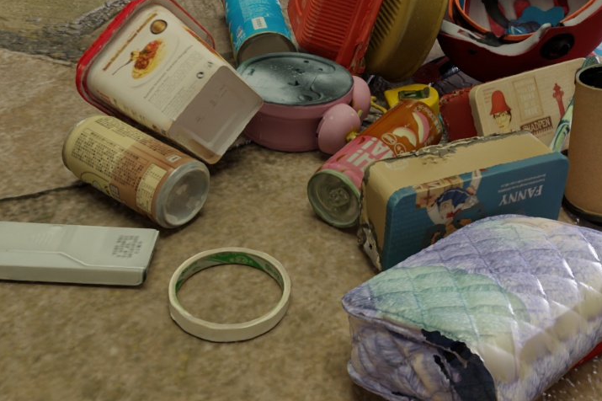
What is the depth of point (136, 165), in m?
0.604
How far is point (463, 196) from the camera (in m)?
0.606
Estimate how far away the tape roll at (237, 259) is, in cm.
55.7
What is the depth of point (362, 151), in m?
0.663
